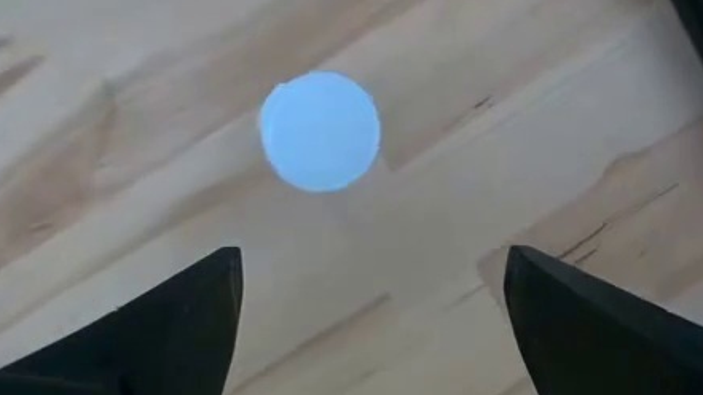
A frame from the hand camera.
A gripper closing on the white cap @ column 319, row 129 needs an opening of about 2.6 centimetres.
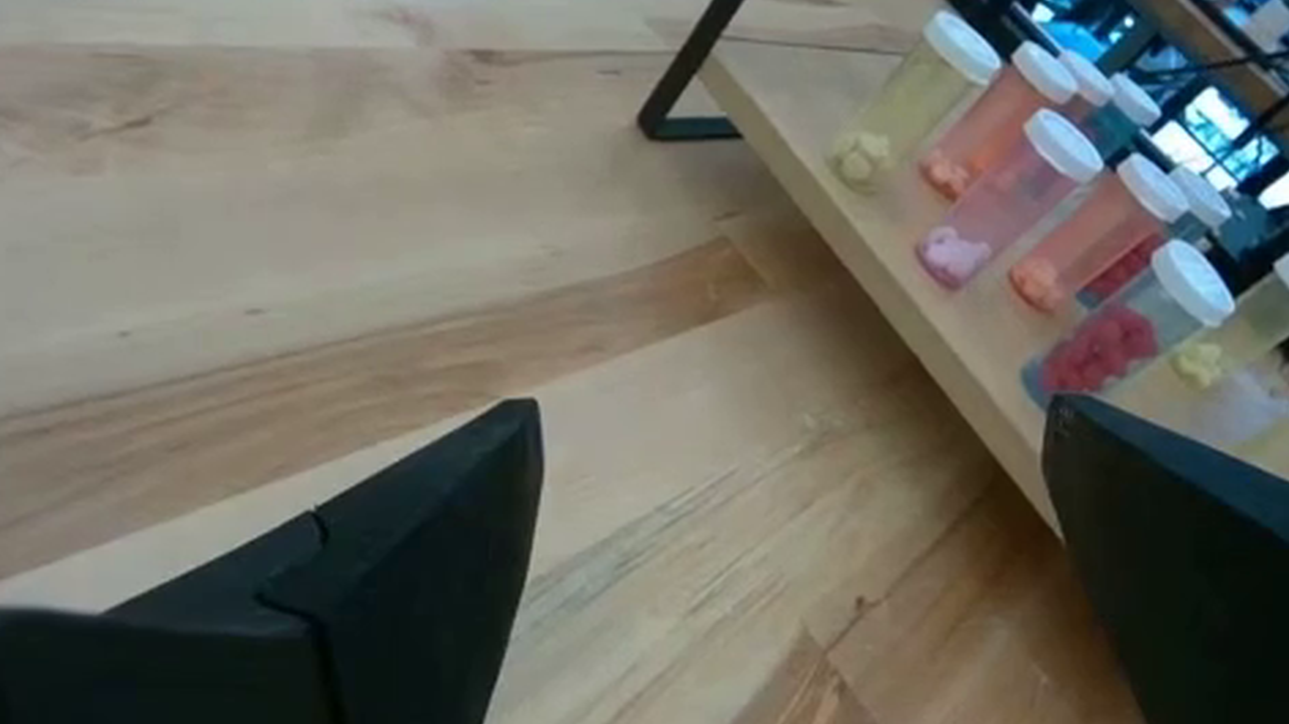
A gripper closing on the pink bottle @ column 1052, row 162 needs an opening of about 2.2 centimetres.
